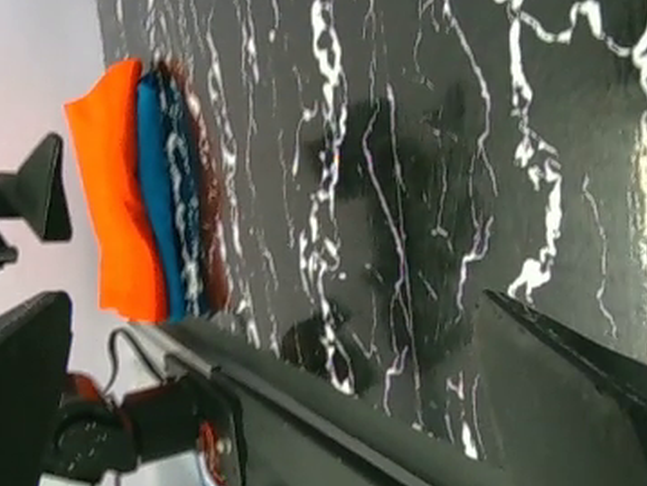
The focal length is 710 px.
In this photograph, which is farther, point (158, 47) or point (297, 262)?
point (158, 47)

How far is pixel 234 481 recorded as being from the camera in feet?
1.87

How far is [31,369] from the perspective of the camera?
0.406ft

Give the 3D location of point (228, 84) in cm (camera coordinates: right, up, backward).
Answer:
(-6.4, 10.6, -46.6)

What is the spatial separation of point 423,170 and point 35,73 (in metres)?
0.68

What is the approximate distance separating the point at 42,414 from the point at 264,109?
31.2cm

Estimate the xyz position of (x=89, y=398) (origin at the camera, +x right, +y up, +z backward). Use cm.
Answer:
(-18.5, -12.2, -55.1)

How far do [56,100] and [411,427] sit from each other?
26.38 inches

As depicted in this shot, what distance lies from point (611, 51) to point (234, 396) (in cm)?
41.1

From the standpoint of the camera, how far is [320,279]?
39.0 cm

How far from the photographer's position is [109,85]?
642 mm

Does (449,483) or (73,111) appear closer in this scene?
(449,483)

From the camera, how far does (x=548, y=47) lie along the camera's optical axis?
0.22 meters

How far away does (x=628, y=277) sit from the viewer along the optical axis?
21.0cm

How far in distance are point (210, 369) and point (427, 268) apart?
1.143ft

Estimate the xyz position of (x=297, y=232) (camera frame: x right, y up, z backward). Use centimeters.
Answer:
(-1.6, 0.6, -40.8)

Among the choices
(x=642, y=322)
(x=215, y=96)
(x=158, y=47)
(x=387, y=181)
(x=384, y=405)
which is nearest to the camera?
(x=642, y=322)

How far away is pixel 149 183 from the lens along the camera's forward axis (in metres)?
0.62

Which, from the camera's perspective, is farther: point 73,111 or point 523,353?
point 73,111

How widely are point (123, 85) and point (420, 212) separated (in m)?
0.41

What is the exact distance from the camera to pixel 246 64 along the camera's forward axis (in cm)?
43.2

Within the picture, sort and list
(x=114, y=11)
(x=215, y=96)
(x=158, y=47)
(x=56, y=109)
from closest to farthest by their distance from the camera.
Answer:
(x=215, y=96) < (x=158, y=47) < (x=114, y=11) < (x=56, y=109)

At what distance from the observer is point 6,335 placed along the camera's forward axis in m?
0.12
